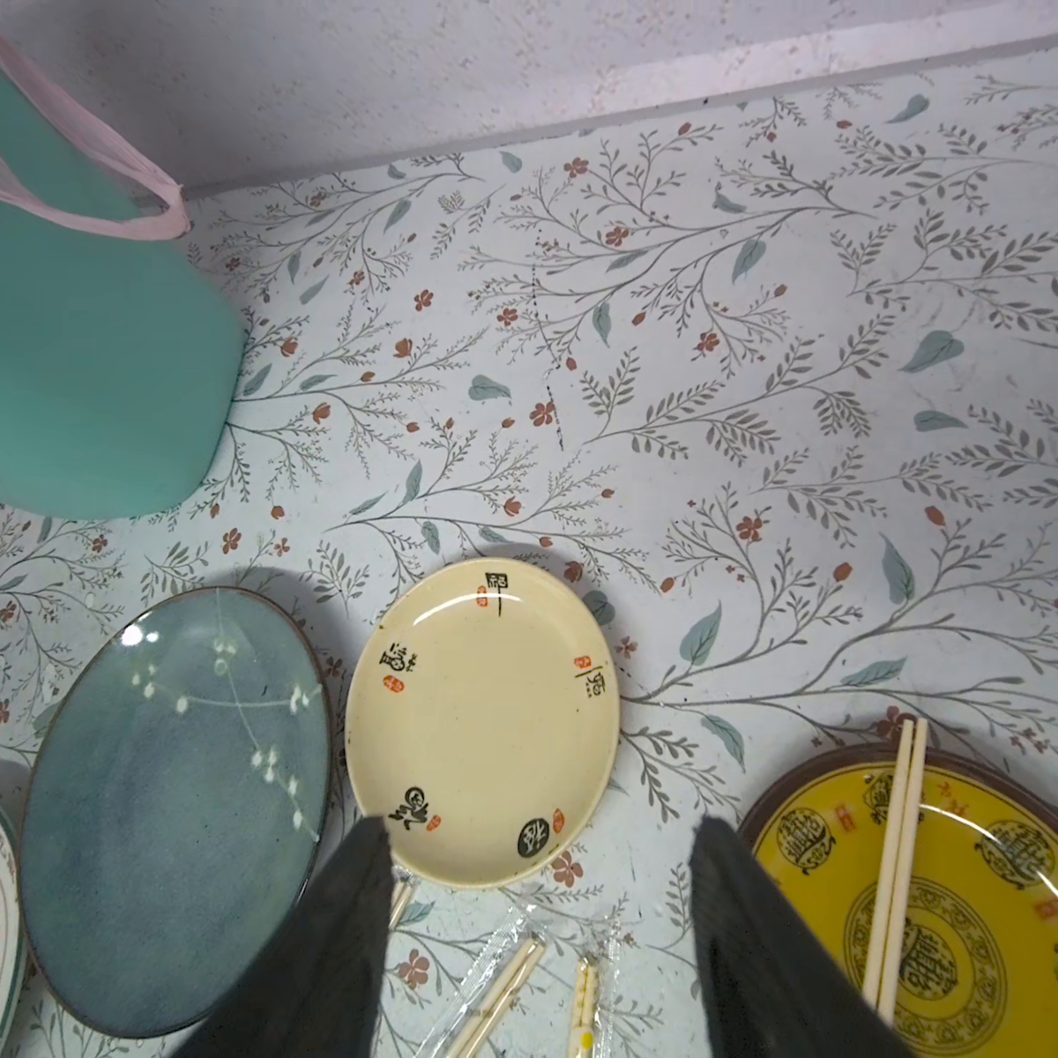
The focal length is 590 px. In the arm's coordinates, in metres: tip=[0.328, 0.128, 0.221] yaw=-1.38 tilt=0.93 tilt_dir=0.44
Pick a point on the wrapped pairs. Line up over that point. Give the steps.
Wrapped pairs: at (497, 990)
Spot straight below the gripper: (682, 824)
Gap right in the picture ~ -0.090 m
Gap up in the picture ~ -0.066 m
Picture right, in the arm's axes = (cos(yaw), sin(yaw)) = (cos(-1.38), sin(-1.38)) = (0.190, -0.982)
Picture up, in the arm's axes = (-sin(yaw), cos(yaw)) = (0.982, 0.190)
Move = gap right * picture right + gap up * picture up = -0.090 * (0.190, -0.982) + (-0.066) * (0.982, 0.190) = (-0.082, 0.076) m
Goal = tip + move = (0.328, 0.128) + (-0.082, 0.076) = (0.246, 0.204) m
Distance to move = sqrt((-0.082)**2 + 0.076**2) = 0.112 m
Lined up before moving (within 0.02 m)? 0.112 >= 0.02, so no
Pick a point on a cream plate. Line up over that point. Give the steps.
Cream plate: at (480, 722)
Spot straight below the gripper: (682, 824)
Gap right in the picture ~ -0.103 m
Gap up in the picture ~ 0.045 m
Picture right, in the arm's axes = (cos(yaw), sin(yaw)) = (cos(-1.38), sin(-1.38)) = (0.190, -0.982)
Picture up, in the arm's axes = (-sin(yaw), cos(yaw)) = (0.982, 0.190)
Move = gap right * picture right + gap up * picture up = -0.103 * (0.190, -0.982) + 0.045 * (0.982, 0.190) = (0.025, 0.110) m
Goal = tip + move = (0.328, 0.128) + (0.025, 0.110) = (0.353, 0.238) m
Distance to move = sqrt(0.025**2 + 0.110**2) = 0.113 m
Lined up before moving (within 0.02 m)? 0.113 >= 0.02, so no
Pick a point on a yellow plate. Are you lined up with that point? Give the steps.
Yellow plate: at (1029, 917)
Spot straight below the gripper: (682, 824)
Gap right in the picture ~ 0.129 m
Gap up in the picture ~ -0.028 m
Picture right, in the arm's axes = (cos(yaw), sin(yaw)) = (cos(-1.38), sin(-1.38)) = (0.190, -0.982)
Picture up, in the arm's axes = (-sin(yaw), cos(yaw)) = (0.982, 0.190)
Move = gap right * picture right + gap up * picture up = 0.129 * (0.190, -0.982) + (-0.028) * (0.982, 0.190) = (-0.003, -0.132) m
Goal = tip + move = (0.328, 0.128) + (-0.003, -0.132) = (0.325, -0.004) m
Distance to move = sqrt((-0.003)**2 + (-0.132)**2) = 0.132 m
Lined up (within 0.02 m)? 0.132 >= 0.02, so no
